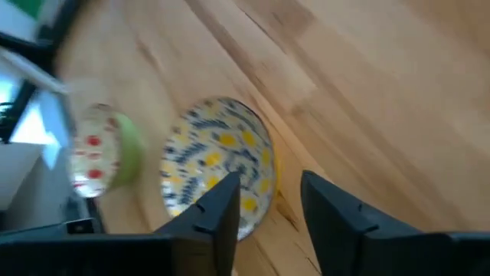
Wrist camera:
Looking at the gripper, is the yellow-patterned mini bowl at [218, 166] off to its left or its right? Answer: Left.
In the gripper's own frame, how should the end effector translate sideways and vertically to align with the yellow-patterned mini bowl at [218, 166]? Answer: 43 millimeters left, 62 millimeters down.
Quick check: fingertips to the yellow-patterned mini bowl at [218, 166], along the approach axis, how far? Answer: 135 millimeters.
